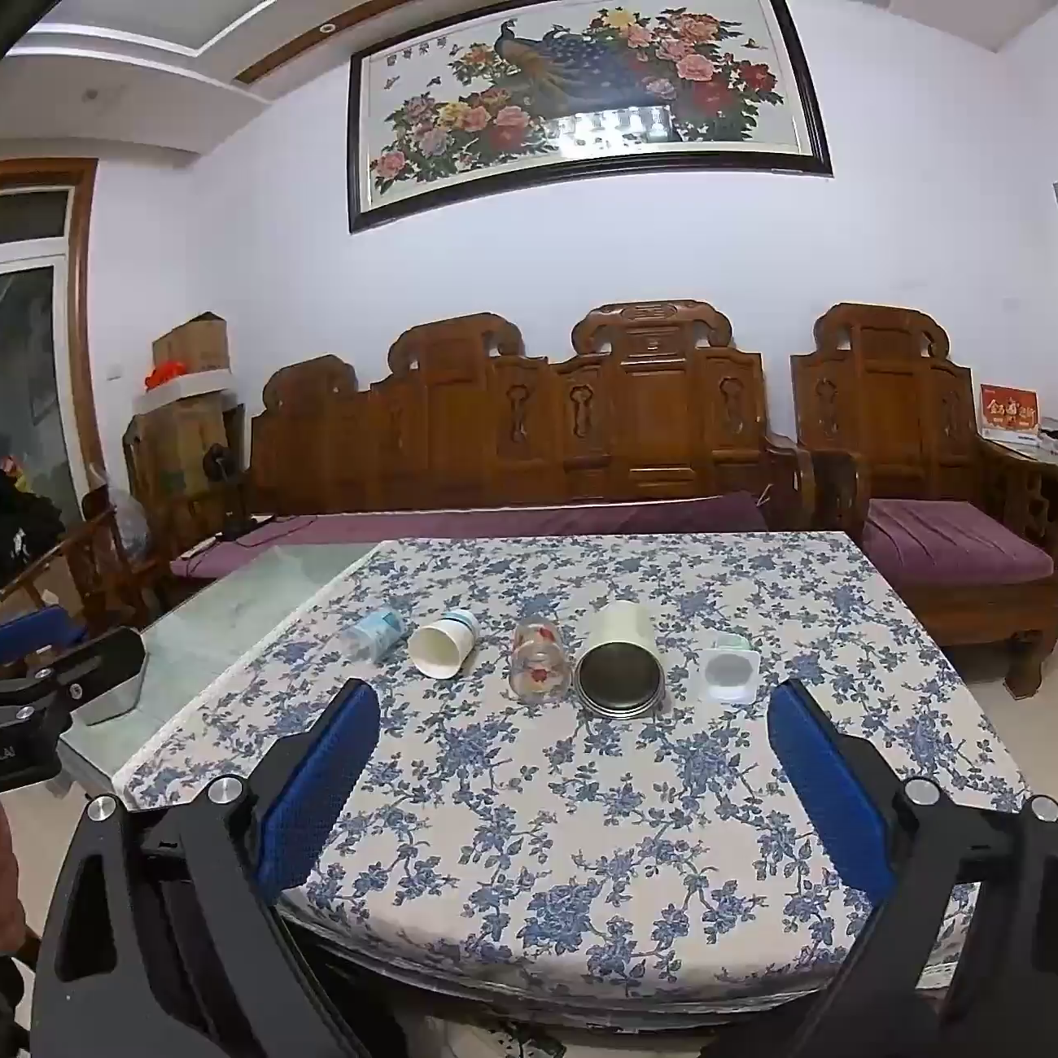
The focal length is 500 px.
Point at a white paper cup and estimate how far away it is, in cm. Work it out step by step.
Position in the image: (443, 644)
Edge pixels: (419, 626), (467, 655)
Apparent size = √((467 - 419)² + (655 - 626)²) = 56 px
Physical size ≈ 6.8 cm
Distance from the camera = focal length · physical size / apparent size = 500 · 6.8 / 56 = 60.7 cm
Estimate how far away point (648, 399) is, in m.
1.561
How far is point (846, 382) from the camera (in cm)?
140.6
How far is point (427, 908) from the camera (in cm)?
29.3
